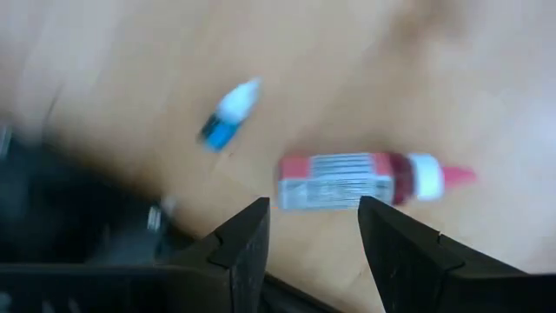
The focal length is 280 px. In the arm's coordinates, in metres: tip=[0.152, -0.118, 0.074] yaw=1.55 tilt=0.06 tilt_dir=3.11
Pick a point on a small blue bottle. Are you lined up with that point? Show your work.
Small blue bottle: pixel (228, 116)
Going straight down, the gripper lands at: (296, 151)
Offset right in the picture ≈ -0.044 m
Offset up in the picture ≈ 0.025 m
Picture right, in the arm's axes = (cos(yaw), sin(yaw)) = (cos(1.55), sin(1.55)) = (0.021, 1.000)
Picture up, in the arm's axes = (-sin(yaw), cos(yaw)) = (-1.000, 0.021)
Move = offset right · picture right + offset up · picture up = -0.044 · (0.021, 1.000) + 0.025 · (-1.000, 0.021) = (-0.026, -0.043) m
Goal = tip + move = (0.152, -0.118) + (-0.026, -0.043) = (0.126, -0.161) m
Length of the move = √((-0.026)² + (-0.043)²) = 0.050 m
Lined up (within 0.02 m)? 0.050 ≥ 0.02, so no
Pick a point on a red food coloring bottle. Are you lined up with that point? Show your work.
Red food coloring bottle: pixel (338, 181)
Going straight down, the gripper lands at: (296, 151)
Offset right in the picture ≈ 0.024 m
Offset up in the picture ≈ -0.011 m
Picture right, in the arm's axes = (cos(yaw), sin(yaw)) = (cos(1.55), sin(1.55)) = (0.021, 1.000)
Picture up, in the arm's axes = (-sin(yaw), cos(yaw)) = (-1.000, 0.021)
Move = offset right · picture right + offset up · picture up = 0.024 · (0.021, 1.000) + (-0.011) · (-1.000, 0.021) = (0.012, 0.024) m
Goal = tip + move = (0.152, -0.118) + (0.012, 0.024) = (0.164, -0.094) m
Length of the move = √(0.012² + 0.024²) = 0.027 m
Lined up (within 0.02 m)? 0.027 ≥ 0.02, so no
